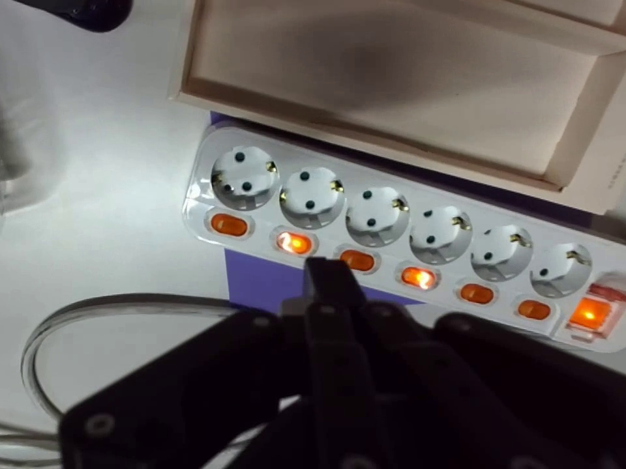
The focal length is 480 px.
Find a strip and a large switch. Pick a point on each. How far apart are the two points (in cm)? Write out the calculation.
Strip: pixel (280, 221), depth ≈ 29.5 cm
Large switch: pixel (590, 314), depth ≈ 31.9 cm
Offset in the image plane ≈ 21.7 cm
Depth offset = 31.9 - 29.5 = 2.4 cm
Total distance = sqrt(offset in the image plane^2 + depth offset^2) = sqrt(21.7^2 + 2.4^2) = 21.8 cm
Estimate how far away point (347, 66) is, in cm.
29.0
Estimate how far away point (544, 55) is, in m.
0.290
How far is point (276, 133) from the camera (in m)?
0.288
